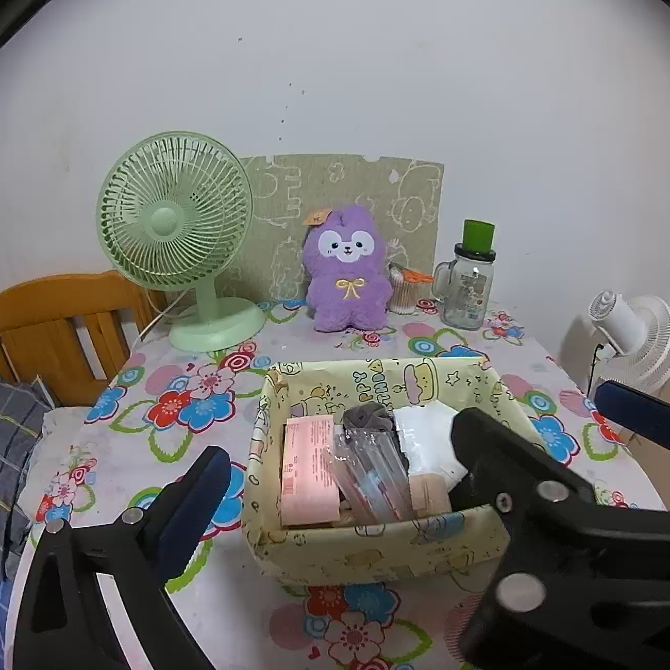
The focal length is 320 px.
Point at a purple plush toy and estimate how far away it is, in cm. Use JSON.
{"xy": [348, 276], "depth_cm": 48.0}
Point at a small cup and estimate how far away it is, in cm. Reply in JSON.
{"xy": [407, 294], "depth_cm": 55.3}
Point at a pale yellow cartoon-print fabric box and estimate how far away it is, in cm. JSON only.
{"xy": [384, 547], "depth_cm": 13.9}
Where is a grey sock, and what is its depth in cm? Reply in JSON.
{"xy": [368, 418], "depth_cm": 23.1}
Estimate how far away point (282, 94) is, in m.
0.397
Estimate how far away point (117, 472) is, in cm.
25.0
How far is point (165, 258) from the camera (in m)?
0.328
